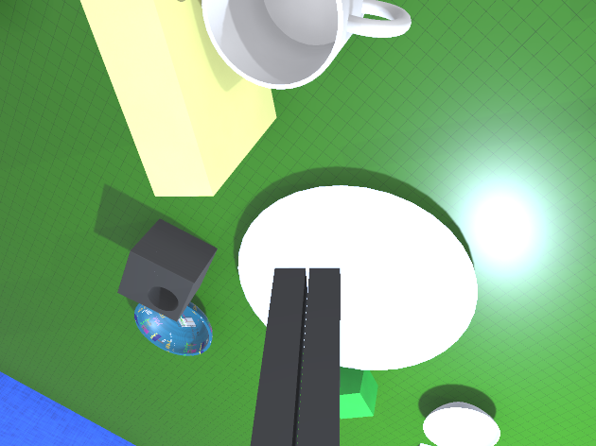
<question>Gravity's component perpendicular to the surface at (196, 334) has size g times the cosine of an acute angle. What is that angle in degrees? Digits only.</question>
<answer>34</answer>
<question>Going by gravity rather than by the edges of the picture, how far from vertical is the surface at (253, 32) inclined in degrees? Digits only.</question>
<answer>0</answer>
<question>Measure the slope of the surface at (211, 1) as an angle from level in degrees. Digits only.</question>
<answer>89</answer>
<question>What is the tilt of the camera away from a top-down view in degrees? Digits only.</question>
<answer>38</answer>
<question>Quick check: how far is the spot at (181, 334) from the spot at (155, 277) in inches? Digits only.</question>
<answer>6</answer>
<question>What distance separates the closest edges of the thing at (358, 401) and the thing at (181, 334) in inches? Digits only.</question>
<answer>6</answer>
